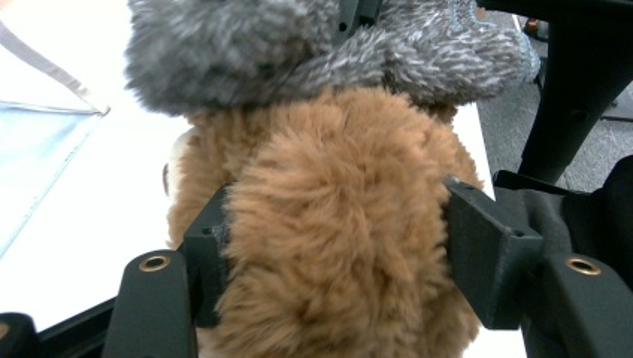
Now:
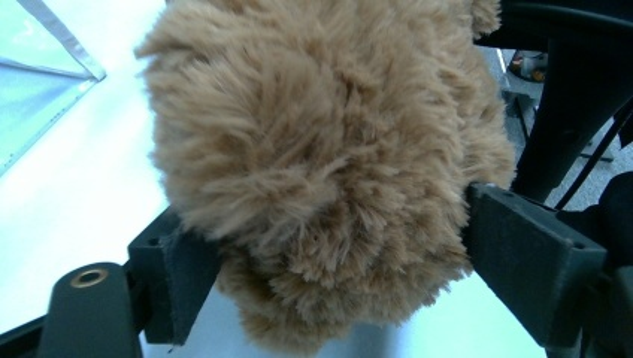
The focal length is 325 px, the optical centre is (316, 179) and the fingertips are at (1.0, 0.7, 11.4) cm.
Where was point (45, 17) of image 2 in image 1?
[48, 68]
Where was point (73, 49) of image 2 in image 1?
[77, 90]
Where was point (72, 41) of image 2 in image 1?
[75, 83]
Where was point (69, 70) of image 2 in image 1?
[77, 109]
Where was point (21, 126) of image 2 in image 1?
[42, 166]
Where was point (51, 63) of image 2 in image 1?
[60, 104]
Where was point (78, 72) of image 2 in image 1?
[85, 109]
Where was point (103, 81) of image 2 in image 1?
[108, 114]
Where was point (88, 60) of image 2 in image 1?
[92, 97]
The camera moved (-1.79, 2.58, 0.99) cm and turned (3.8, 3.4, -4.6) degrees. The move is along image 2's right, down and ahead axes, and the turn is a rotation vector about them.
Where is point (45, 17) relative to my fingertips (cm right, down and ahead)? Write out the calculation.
In image 1: (48, 68)
Lens distortion: small
Corrected for the turn = (48, 68) rotated by (-3.8, -3.4, 4.6) degrees = (30, 64)
Parallax in y = 64 − 17 = 47 px
Pixels from centre = 64 − 179 = -115 px
Depth = (focal length × move down − pixels from centre × move ahead) / parallax = (325 × 2.58 − (-115) × 0.99) / 47 = (838.5 − (-113.85)) / 47 = 952.35 / 47 = 20.3 cm
Right of the camera ≈ -17.1 cm
Down from the camera ≈ -10.2 cm
From the fingertips = (right, down, depth) − fingertips = (-17.1, -10.2, 20.3) − (1.0, 0.7, 11.4) = (-18.1, -10.9, 8.9) cm
Between the fingers? no
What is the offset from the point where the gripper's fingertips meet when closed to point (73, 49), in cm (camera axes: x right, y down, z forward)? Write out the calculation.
In image 1: (77, 90)
Lens distortion: small
Corrected for the turn = (77, 90) rotated by (-3.8, -3.4, 4.6) degrees = (58, 89)
Parallax in y = 89 − 49 = 40 px
Pixels from centre = 89 − 179 = -90 px
Depth = (focal length × move down − pixels from centre × move ahead) / parallax = (325 × 2.58 − (-90) × 0.99) / 40 = (838.5 − (-89.1)) / 40 = 927.6 / 40 = 23.2 cm
Right of the camera ≈ -17.5 cm
Down from the camera ≈ -9.3 cm
From the fingertips = (right, down, depth) − fingertips = (-17.5, -9.3, 23.2) − (1.0, 0.7, 11.4) = (-18.5, -10.0, 11.8) cm
Between the fingers? no
